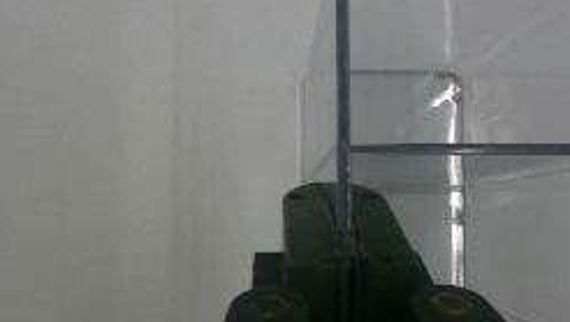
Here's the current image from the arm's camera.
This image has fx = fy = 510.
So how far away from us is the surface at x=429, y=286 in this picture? Approx. 3.0 inches
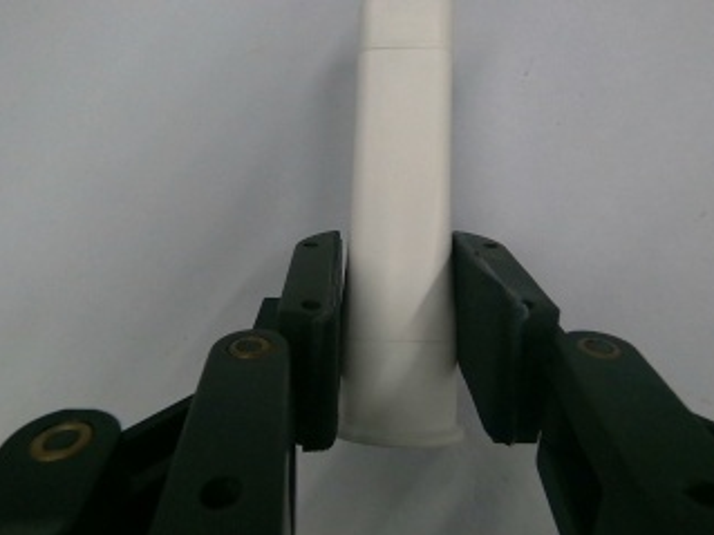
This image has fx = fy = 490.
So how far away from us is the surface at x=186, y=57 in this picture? Approx. 4.9 inches
